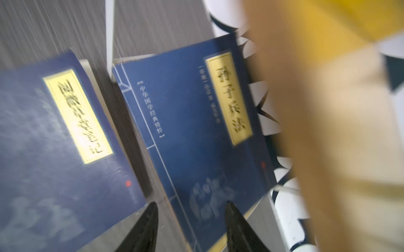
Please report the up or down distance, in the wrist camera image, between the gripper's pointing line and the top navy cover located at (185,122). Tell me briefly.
A correction of 3.0 cm up.
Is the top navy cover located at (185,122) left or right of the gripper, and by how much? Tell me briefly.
Best guess: 0.6 cm to the left.
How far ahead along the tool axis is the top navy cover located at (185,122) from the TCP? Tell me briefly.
6.3 cm along the approach axis.
